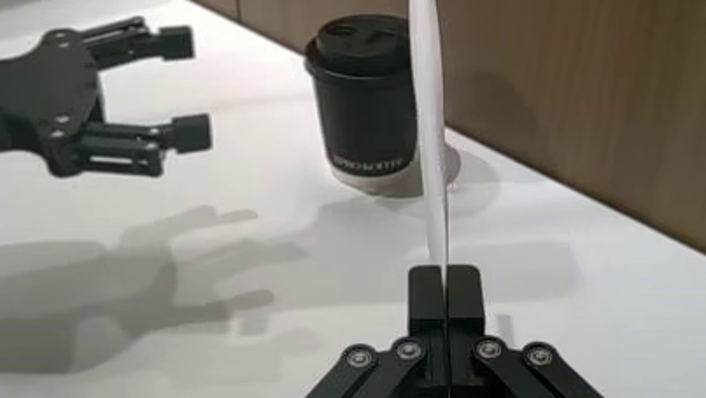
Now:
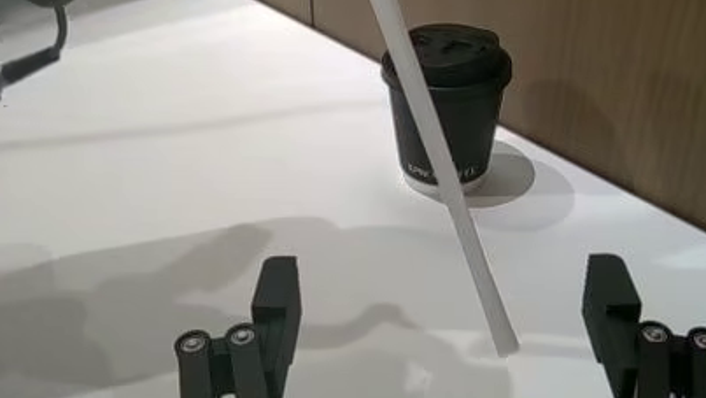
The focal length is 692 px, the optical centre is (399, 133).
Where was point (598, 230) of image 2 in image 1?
[523, 217]
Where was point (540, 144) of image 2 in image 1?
[465, 134]
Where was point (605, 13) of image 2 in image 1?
[525, 2]
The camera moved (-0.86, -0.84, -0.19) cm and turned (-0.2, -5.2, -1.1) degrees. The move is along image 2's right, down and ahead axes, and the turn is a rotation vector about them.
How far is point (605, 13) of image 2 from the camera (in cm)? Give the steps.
In image 1: (525, 2)
Lens distortion: small
Without the rotation = (525, 2) rotated by (0.2, 5.2, 1.1) degrees = (594, 0)
Disparity in y = 0 - 13 = -13 px
Pixels from centre = 0 - 133 = -133 px
Depth = (focal length * move down - pixels from centre * move ahead) / disparity = (692 * (-0.84) - (-133) * (-0.19)) / (-13) = (-581.28 - 25.27) / (-13) = -606.55 / (-13) = 46.7 cm
